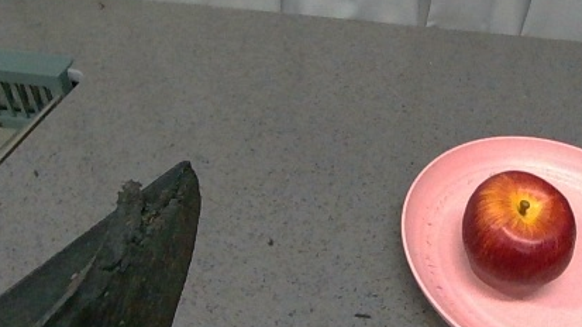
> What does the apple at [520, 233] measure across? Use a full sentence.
Width-wise, the apple at [520, 233] comes in at 78mm.
